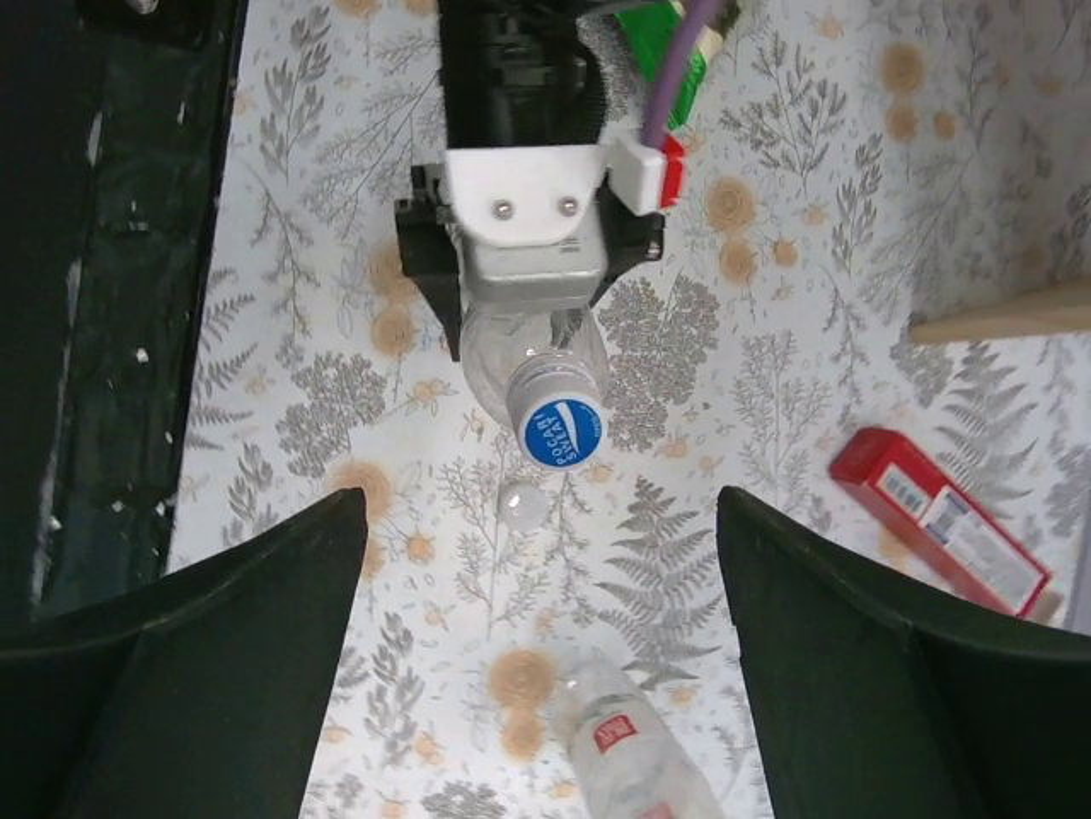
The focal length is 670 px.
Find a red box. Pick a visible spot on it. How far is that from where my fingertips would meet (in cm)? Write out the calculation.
Where the fingertips would meet: at (539, 503), depth ≈ 14.9 cm
Red box: at (892, 478), depth ≈ 47.2 cm
Forward = object depth - fingertip depth = 47.2 - 14.9 = 32.3 cm
Right of the fingertips ≈ 24.7 cm
Down from the fingertips ≈ 2.5 cm
Distance = sqrt(forward^2 + right^2 + down^2) = sqrt(32.3^2 + 24.7^2 + 2.5^2) = 40.7 cm
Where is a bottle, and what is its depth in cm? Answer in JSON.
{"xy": [634, 772], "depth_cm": 35.4}
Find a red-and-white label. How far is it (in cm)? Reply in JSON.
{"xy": [619, 726], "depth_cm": 38.3}
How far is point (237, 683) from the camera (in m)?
0.089
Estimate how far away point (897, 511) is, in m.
0.476
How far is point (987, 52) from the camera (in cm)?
52.1
